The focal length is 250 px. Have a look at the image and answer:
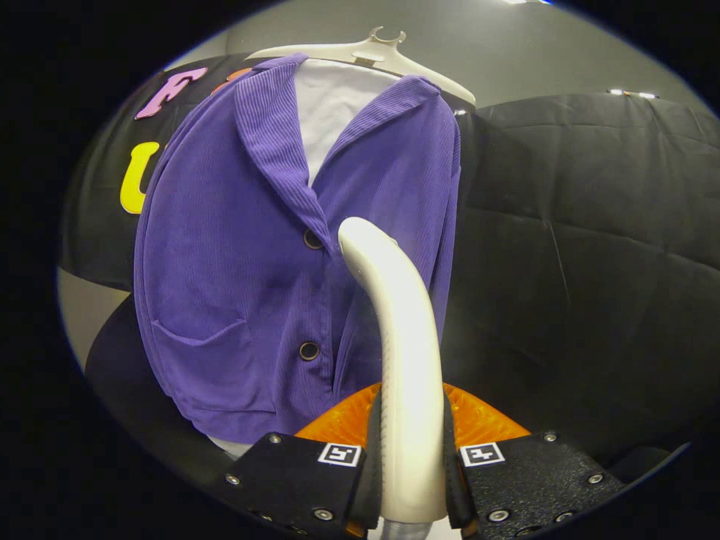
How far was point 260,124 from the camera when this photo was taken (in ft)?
0.58

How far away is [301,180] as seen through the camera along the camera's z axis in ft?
0.64

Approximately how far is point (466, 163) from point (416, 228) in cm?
76.0

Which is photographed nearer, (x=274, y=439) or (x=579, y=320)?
(x=274, y=439)

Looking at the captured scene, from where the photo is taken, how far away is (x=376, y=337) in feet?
0.81

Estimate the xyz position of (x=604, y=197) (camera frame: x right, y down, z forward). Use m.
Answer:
(0.541, -0.208, 0.325)

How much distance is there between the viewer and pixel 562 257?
43.2 cm

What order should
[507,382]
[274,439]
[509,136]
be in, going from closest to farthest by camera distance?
[274,439]
[507,382]
[509,136]

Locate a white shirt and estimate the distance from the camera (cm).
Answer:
[334,105], 21.2 cm

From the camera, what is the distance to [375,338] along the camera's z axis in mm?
247

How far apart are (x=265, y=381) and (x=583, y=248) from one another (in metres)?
0.65

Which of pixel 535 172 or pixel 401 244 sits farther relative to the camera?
pixel 535 172

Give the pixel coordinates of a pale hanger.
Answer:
[375,54]

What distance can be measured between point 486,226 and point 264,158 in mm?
682

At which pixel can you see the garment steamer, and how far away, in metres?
(405, 352), 0.107 metres

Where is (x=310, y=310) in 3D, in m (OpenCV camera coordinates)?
(-0.048, 0.043, 0.229)

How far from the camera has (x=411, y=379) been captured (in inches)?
3.85

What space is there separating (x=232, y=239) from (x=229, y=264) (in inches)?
1.03

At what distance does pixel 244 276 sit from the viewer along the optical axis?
0.22 metres

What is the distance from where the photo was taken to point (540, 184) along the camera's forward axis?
504mm
